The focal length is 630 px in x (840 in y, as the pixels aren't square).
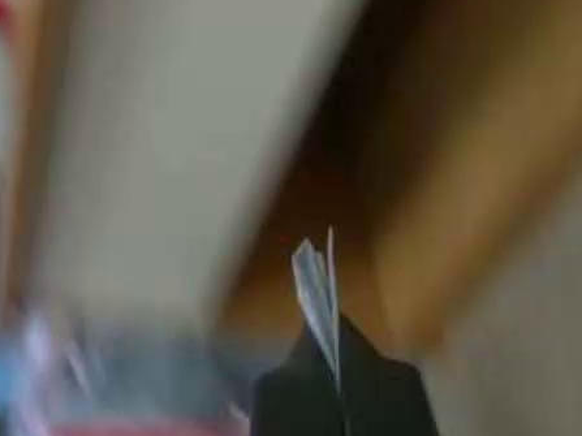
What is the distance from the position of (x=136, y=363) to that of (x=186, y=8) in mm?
643

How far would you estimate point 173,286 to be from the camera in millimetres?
496

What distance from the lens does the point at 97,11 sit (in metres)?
0.337

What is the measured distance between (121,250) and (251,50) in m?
0.155

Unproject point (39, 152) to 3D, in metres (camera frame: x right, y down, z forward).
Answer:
(-0.148, -0.029, 0.375)

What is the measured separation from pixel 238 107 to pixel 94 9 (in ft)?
0.332

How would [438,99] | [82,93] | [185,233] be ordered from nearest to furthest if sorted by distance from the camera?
[82,93]
[185,233]
[438,99]

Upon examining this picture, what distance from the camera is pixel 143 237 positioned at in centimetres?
45.4

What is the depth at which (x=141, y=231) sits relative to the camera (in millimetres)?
450

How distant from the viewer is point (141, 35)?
35.3cm

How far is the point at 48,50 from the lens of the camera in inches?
13.03

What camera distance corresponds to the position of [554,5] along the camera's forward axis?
0.492m

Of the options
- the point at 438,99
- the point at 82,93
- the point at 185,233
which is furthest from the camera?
the point at 438,99

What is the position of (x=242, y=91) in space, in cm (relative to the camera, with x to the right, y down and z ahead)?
(-2.9, -5.8, 39.6)

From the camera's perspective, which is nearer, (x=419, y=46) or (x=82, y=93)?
(x=82, y=93)

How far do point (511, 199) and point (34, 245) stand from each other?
14.86 inches

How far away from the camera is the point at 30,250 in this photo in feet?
1.406

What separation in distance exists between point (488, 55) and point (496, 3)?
0.109 feet

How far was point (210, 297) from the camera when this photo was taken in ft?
1.741

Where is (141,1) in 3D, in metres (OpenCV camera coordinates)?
(-0.079, -0.085, 0.341)

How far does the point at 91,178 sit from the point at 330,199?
323mm

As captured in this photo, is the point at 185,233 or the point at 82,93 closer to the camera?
the point at 82,93

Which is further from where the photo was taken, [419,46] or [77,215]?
[419,46]
